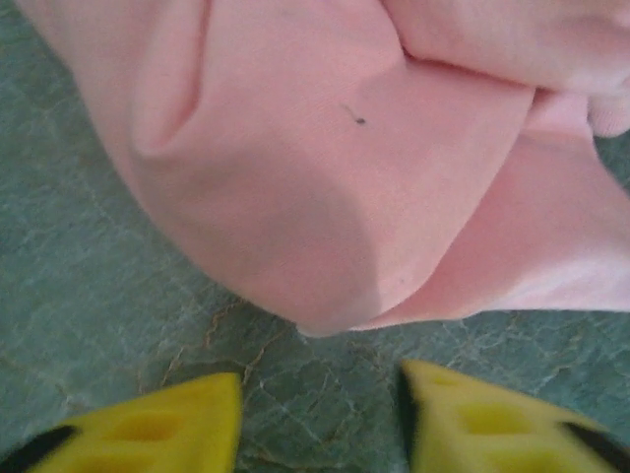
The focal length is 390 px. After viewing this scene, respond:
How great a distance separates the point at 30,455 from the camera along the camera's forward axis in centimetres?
5.9

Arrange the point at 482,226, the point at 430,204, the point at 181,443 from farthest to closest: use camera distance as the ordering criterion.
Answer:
the point at 482,226 > the point at 430,204 > the point at 181,443

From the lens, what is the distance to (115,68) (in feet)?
0.28

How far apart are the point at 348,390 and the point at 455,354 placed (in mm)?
33

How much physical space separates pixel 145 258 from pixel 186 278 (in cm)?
1.2

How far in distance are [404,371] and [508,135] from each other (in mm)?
66

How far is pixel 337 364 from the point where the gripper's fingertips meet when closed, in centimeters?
1.5

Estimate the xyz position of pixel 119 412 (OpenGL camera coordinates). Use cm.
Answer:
(-3.5, -3.2, -7.0)

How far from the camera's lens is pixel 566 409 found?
0.12m

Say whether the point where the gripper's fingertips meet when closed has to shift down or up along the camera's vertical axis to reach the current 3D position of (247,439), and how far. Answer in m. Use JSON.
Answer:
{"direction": "down", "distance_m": 0.018}

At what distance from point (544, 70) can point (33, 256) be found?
0.14 meters

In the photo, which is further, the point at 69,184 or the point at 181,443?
the point at 69,184

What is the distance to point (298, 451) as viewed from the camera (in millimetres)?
102

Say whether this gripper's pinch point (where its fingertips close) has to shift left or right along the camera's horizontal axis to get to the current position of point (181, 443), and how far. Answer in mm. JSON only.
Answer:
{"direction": "left", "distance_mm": 21}

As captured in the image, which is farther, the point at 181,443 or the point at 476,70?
the point at 476,70

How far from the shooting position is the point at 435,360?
0.11 meters

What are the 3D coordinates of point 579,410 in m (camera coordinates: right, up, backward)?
(0.082, -0.052, -0.116)

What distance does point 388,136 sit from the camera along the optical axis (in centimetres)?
8.3

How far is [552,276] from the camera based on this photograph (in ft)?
0.36

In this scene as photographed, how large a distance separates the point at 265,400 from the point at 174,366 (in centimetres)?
2.6

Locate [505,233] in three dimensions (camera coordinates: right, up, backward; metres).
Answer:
(0.056, 0.001, -0.111)

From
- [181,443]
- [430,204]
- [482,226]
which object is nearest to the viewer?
[181,443]

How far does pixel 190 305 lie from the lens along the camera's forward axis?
10.4 cm

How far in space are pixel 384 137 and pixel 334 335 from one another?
56mm

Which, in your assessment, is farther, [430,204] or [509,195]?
[509,195]

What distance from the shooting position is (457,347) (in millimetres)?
114

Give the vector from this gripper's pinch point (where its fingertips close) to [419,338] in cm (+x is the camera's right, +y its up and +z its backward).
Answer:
(3.1, 0.5, -1.9)
